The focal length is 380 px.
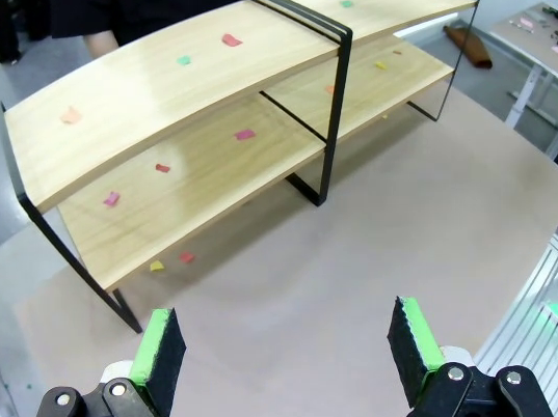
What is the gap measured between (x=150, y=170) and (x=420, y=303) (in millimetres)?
495

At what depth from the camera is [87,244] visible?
476mm

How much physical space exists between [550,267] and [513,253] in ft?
0.865

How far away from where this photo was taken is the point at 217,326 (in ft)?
1.894

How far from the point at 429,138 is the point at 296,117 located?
15.35 inches

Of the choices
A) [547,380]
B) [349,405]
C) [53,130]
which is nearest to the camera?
[53,130]

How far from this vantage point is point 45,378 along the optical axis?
505 millimetres

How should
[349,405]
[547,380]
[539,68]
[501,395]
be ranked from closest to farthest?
[501,395]
[349,405]
[547,380]
[539,68]

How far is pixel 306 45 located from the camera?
43.6cm

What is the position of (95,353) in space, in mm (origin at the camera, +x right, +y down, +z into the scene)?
(-305, 237, 540)

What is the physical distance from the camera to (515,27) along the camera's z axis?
1.534 meters

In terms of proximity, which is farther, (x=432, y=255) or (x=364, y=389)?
(x=432, y=255)

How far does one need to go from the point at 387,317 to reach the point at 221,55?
0.470 metres

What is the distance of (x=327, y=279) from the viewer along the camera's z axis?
629 millimetres

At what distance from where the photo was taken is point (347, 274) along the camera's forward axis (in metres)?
0.635

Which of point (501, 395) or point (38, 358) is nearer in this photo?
point (501, 395)

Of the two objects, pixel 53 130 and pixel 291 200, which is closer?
pixel 53 130

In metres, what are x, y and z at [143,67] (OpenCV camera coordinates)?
(-0.162, -0.169, 0.411)

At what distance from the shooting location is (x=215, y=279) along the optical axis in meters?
0.626

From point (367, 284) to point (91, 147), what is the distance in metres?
0.480

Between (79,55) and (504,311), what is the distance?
3.043 m

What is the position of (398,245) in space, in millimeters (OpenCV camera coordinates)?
(220, 67, 668)

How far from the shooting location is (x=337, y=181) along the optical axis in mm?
755
